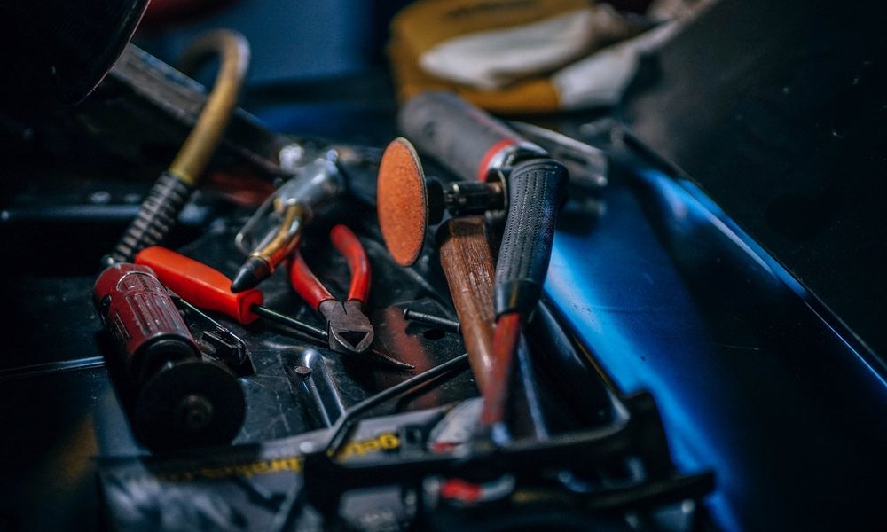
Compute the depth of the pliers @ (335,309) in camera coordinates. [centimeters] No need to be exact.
66 centimeters.
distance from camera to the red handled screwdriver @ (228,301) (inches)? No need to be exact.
26 inches.
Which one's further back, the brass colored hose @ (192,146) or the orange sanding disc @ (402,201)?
The brass colored hose.
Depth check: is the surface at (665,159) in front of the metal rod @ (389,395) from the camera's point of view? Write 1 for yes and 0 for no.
0
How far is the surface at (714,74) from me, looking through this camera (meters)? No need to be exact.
0.83 meters.
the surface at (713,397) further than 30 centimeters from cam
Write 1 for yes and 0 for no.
1
